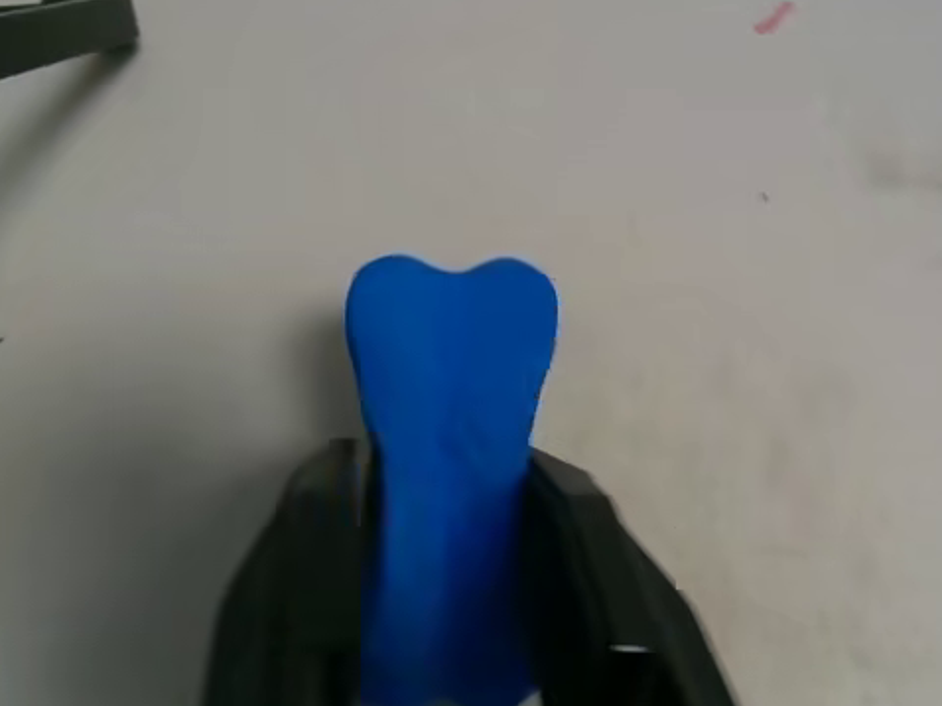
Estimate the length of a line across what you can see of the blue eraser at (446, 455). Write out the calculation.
Real size ≈ 6.4 cm
Opposite edges: (437, 701), (453, 271)
Size in pixels = √((453 - 437)² + (701 - 271)²) = 430 px
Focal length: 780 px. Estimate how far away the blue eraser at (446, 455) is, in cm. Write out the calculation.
Depth = focal length × real size / size in pixels = 780 × 6.4 / 430 = 11.6 cm
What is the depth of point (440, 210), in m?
0.159
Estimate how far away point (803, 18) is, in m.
0.157
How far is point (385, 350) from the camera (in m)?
0.117
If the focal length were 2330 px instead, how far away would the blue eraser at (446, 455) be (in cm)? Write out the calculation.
Depth = focal length × real size / size in pixels = 2330 × 6.4 / 430 = 34.7 cm
